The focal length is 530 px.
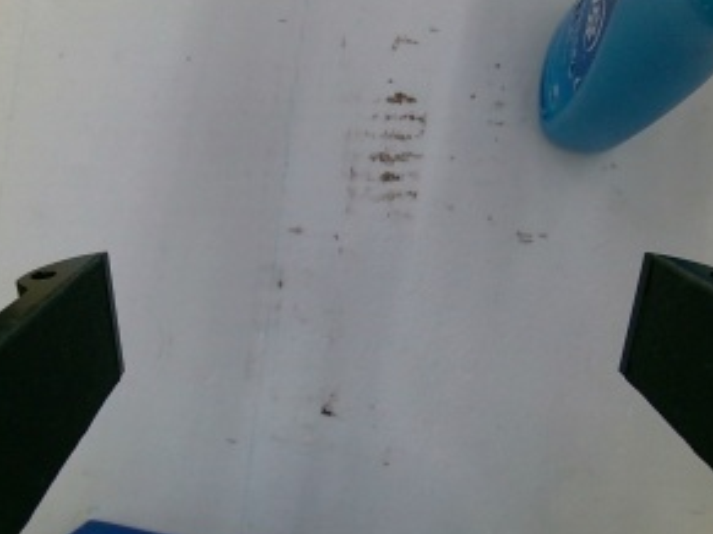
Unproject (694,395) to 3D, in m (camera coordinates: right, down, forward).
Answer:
(0.053, 0.020, 0.086)

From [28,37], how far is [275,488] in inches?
12.39

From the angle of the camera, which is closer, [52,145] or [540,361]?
[540,361]

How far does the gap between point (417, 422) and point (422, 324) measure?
0.176ft

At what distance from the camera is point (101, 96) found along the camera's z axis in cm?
31.4

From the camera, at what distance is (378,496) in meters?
0.296

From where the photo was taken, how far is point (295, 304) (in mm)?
302

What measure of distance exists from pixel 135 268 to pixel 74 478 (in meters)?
0.130

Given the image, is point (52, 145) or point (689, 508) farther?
point (52, 145)

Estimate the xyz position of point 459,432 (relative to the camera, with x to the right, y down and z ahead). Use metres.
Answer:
(0.055, 0.090, 0.294)

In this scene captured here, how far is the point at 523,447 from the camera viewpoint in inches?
11.50

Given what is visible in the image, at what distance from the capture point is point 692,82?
202mm

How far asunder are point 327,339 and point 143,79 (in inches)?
7.52

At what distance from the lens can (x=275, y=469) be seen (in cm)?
29.9

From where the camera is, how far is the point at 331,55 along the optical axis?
305mm

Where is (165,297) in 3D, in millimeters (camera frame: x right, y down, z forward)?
(-113, 18, 307)

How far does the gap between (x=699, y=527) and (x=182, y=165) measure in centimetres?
34.2

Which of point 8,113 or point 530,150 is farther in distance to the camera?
point 8,113

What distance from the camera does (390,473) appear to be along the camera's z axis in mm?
296

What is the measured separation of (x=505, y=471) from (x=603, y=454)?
0.052 metres

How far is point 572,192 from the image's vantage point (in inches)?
11.61
